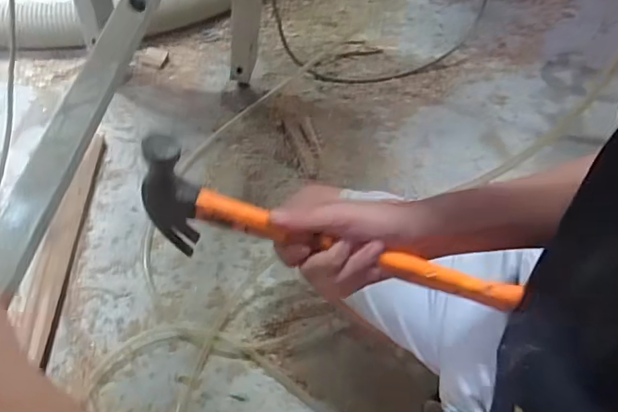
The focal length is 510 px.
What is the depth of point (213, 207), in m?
0.410
